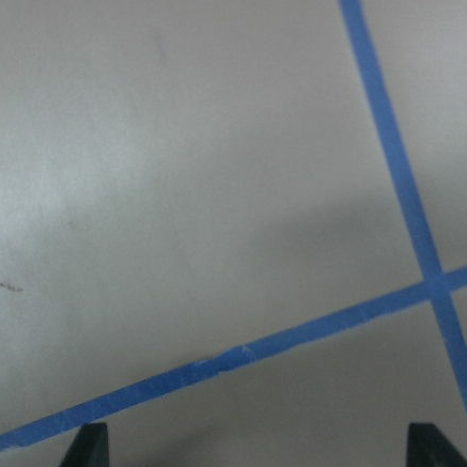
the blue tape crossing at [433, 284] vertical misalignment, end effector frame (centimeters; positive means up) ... 3.7
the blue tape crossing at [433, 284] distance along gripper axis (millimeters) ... 78
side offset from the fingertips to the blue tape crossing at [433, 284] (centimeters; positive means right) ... 8.9
